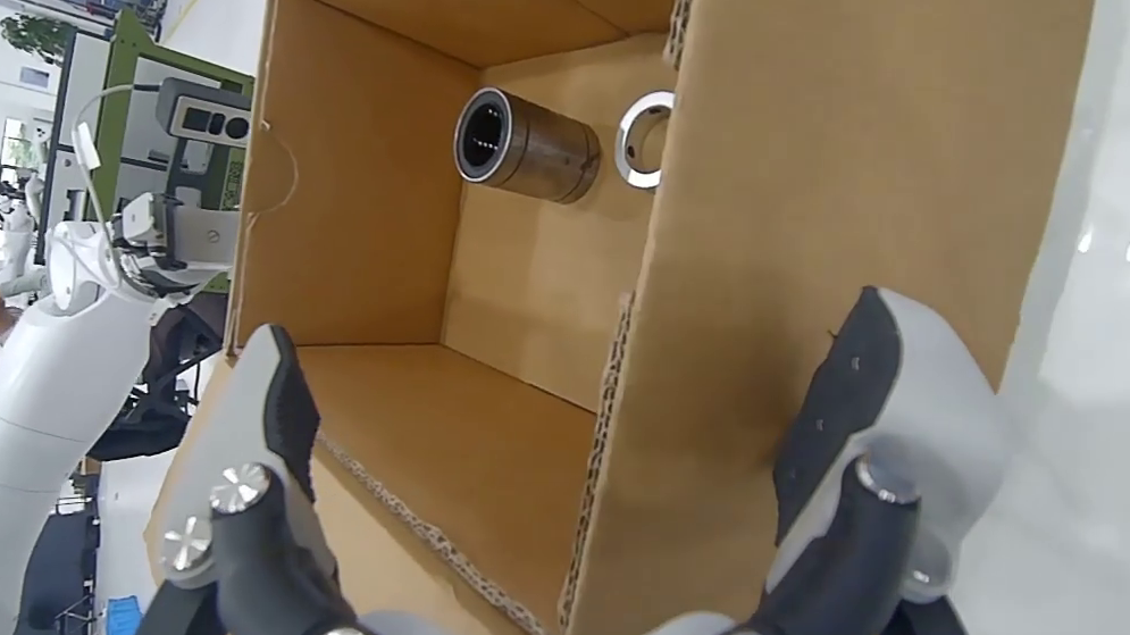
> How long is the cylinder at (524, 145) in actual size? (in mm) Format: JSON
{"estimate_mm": 84}
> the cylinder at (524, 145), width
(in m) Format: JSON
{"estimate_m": 0.048}
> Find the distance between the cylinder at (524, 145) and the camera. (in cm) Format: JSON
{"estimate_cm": 28.1}
